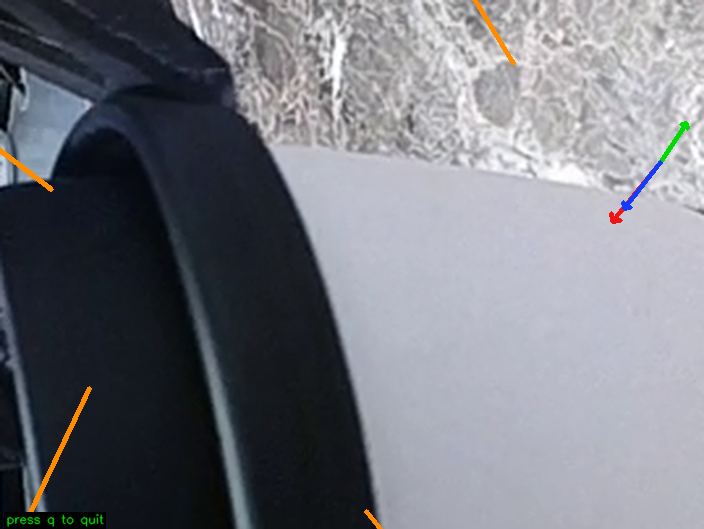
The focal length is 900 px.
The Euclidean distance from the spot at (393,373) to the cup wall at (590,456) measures 0.022 m.
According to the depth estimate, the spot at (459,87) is 0.222 m from the camera.
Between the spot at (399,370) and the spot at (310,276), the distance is 0.010 m.
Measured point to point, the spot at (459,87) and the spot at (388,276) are 0.157 m apart.
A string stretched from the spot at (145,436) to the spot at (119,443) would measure 0.002 m.
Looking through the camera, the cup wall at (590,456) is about 0.077 m away.
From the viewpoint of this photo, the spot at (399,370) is 0.069 m away.
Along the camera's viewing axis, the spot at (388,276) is 0.074 m out.
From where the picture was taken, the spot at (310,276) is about 0.067 m away.
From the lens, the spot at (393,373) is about 0.068 m away.
